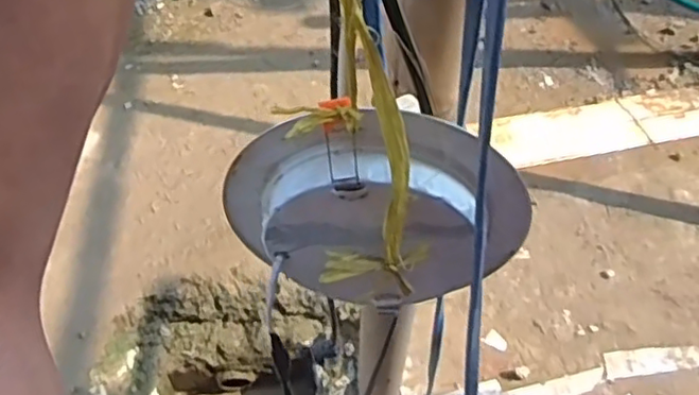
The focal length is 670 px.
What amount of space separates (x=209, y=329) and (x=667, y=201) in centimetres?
138.3

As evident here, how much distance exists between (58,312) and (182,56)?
3.863 feet

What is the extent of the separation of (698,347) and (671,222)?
423mm

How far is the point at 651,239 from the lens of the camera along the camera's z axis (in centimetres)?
192.1

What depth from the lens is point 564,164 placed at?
2120 millimetres

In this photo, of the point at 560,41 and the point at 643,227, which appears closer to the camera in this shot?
the point at 643,227

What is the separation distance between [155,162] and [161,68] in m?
0.548

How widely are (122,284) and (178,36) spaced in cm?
111.6

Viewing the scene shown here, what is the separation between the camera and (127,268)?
187.1 cm

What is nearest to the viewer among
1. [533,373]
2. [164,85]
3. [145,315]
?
[533,373]

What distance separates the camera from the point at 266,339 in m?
1.808

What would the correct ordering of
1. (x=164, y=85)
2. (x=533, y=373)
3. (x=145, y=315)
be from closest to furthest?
(x=533, y=373) → (x=145, y=315) → (x=164, y=85)

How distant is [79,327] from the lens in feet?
5.736

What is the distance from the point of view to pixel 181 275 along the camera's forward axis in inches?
72.87

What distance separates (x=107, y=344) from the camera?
1.721 m

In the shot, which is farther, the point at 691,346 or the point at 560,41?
the point at 560,41

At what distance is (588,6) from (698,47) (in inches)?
16.91

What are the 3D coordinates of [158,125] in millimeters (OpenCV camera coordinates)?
(-632, -237, 2229)

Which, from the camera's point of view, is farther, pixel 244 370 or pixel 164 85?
pixel 164 85

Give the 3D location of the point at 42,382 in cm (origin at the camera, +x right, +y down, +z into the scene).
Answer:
(-8.8, 5.3, 19.3)

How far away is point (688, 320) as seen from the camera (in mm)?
1753

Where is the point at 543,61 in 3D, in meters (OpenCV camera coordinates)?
(0.704, -0.495, 2.442)

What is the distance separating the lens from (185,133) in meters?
2.201
